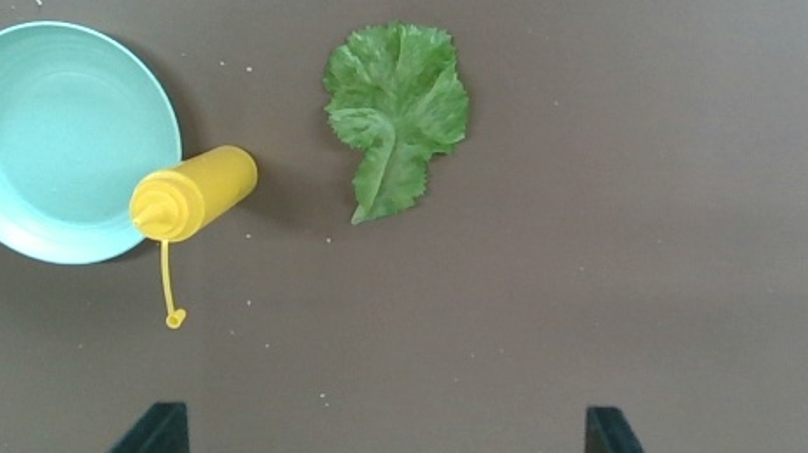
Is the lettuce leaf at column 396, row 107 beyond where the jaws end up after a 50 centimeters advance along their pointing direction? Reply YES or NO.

NO.

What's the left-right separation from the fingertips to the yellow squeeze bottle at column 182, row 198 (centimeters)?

14.6 centimeters left.

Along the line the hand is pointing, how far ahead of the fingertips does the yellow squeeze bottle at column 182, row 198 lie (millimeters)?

Approximately 262 millimeters.

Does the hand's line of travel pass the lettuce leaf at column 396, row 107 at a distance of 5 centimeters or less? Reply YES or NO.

NO.

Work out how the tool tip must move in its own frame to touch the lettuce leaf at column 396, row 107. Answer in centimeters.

2.0 centimeters left, 7.0 centimeters up, 39.6 centimeters forward.

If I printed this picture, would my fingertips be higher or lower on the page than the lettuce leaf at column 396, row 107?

Lower.

